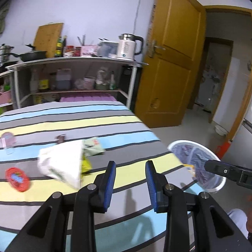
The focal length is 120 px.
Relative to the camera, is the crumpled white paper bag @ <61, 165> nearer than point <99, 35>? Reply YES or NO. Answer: YES
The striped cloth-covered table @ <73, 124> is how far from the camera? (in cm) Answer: 32.9 cm
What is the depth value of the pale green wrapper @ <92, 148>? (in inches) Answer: 9.8 in
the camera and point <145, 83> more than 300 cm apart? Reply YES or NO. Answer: NO
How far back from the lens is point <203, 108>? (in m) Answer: 2.860 m
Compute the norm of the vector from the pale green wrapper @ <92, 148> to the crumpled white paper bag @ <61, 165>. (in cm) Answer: 9.5 cm
